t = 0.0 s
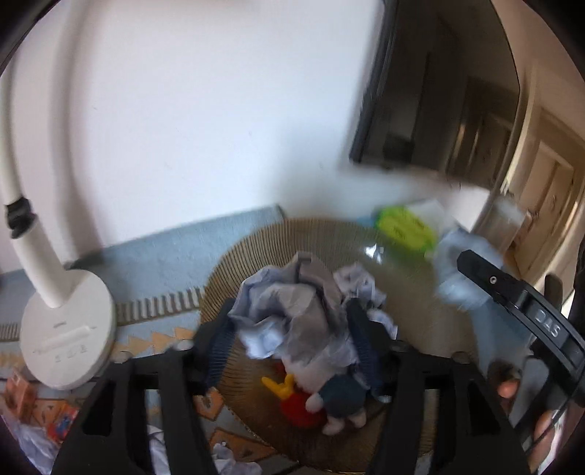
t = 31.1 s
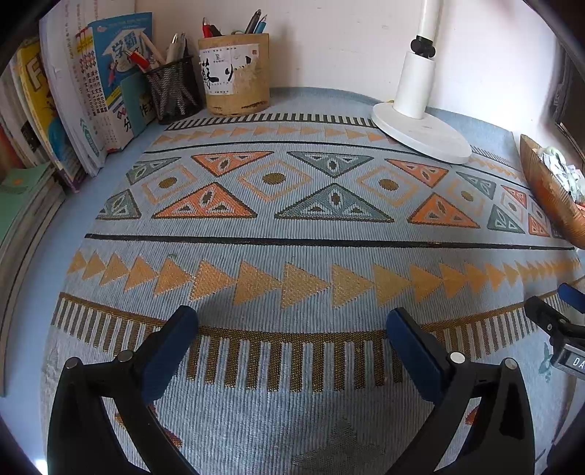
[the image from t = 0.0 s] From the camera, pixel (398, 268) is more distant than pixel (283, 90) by 3.4 centimeters.
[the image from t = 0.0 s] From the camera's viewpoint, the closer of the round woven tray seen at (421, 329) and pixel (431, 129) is the round woven tray seen at (421, 329).
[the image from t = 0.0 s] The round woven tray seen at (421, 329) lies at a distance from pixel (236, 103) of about 32.6 centimeters.
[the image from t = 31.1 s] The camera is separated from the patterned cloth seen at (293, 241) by 14.2 centimeters.
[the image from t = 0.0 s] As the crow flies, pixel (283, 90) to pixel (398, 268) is 26.0 centimeters.
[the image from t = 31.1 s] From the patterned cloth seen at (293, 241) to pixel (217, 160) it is 12.0 centimeters.
